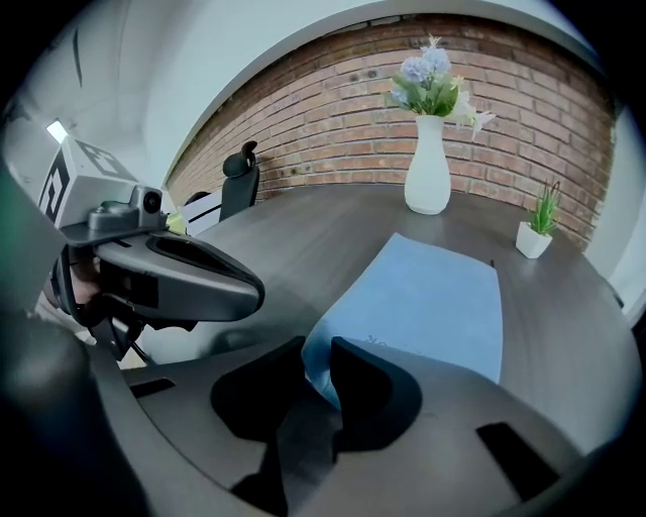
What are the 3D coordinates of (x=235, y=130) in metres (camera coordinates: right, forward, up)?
(-0.547, 0.740, 0.859)

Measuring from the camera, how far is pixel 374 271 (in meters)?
0.172

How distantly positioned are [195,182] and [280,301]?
2.148 m

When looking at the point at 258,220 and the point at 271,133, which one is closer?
the point at 258,220

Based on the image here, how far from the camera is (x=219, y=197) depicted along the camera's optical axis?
99.1cm

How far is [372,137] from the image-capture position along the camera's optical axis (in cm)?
47.4

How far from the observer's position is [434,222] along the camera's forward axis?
25.6 centimetres

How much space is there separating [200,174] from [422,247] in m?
1.982

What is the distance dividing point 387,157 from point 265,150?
66.4 centimetres

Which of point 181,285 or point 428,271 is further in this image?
point 428,271

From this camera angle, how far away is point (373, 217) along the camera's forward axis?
1.006 feet

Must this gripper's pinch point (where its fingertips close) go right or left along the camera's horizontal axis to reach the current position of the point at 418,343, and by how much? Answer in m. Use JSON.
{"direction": "right", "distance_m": 0.083}

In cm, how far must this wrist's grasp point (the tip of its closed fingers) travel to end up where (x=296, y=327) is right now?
3.6

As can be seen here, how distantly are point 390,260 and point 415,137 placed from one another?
0.551m

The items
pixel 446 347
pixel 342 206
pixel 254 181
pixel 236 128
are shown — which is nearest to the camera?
pixel 446 347

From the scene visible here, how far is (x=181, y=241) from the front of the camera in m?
0.097

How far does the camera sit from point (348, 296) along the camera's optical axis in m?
0.149

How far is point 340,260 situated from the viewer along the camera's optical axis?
210mm

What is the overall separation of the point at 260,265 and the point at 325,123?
0.672m

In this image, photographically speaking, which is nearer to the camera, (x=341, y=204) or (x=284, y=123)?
(x=341, y=204)

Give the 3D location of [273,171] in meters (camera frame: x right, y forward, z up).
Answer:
(-0.273, 0.803, 0.535)

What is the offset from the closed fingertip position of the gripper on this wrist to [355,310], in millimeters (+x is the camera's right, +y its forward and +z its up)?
(41, 27, 8)

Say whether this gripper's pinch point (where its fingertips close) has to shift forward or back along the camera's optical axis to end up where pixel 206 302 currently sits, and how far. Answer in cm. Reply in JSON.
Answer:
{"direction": "back", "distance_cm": 3.3}

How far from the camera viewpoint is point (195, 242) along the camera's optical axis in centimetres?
10.1

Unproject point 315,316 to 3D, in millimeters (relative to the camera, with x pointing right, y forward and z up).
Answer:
(-4, 145, -54)

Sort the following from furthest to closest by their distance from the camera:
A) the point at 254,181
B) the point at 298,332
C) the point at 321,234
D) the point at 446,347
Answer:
the point at 254,181 > the point at 321,234 > the point at 298,332 > the point at 446,347

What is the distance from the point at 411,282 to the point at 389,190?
0.442 metres
